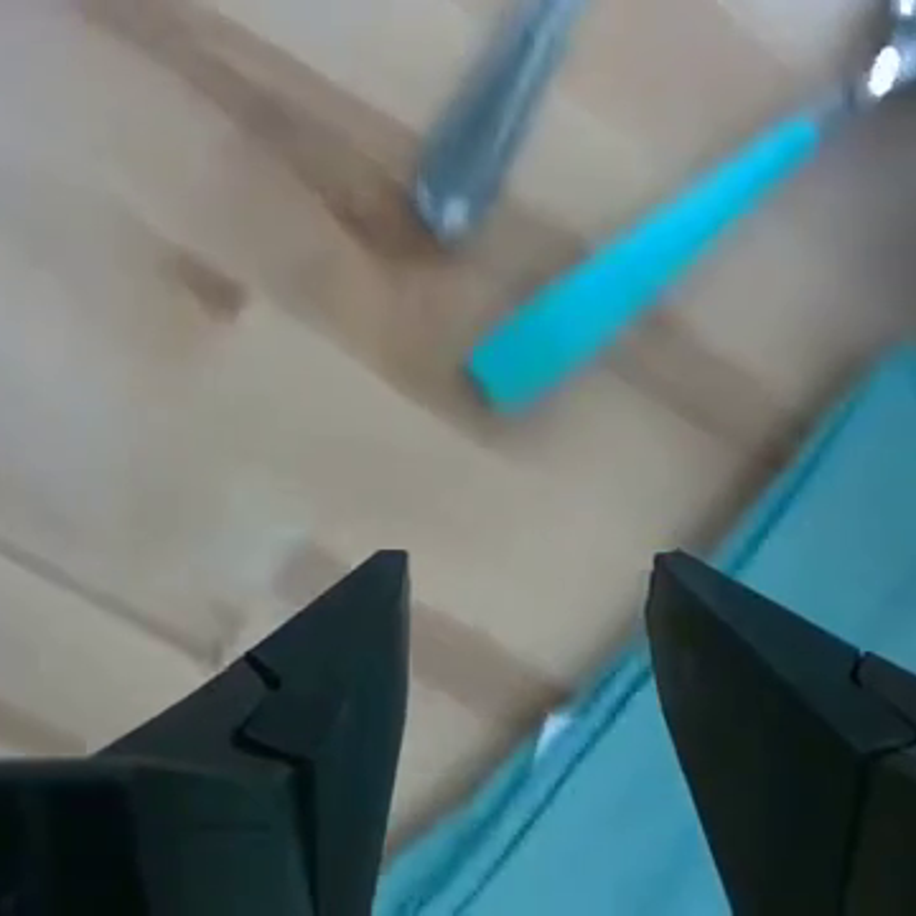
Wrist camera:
I need the approach-axis distance from the fingertips to the cloth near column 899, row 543. In mm, please.
=> approximately 125 mm
Where does the cloth sit laterally compared with the fingertips? In mm, please.
=> right: 117 mm
